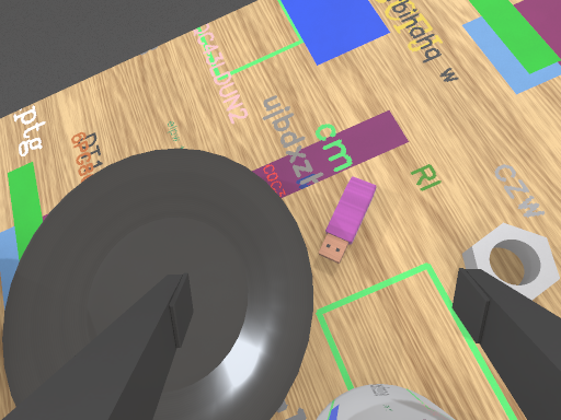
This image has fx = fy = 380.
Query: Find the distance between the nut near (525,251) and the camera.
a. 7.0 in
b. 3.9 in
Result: a. 7.0 in
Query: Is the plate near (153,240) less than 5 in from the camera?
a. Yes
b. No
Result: b. No
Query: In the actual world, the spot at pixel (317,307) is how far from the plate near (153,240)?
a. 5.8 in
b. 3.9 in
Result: b. 3.9 in
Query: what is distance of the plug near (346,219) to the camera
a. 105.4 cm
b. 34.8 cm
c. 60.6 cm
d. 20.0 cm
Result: d. 20.0 cm
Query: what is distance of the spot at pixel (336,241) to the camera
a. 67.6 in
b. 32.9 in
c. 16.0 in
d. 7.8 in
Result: d. 7.8 in
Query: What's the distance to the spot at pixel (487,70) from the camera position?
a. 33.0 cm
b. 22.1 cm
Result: b. 22.1 cm
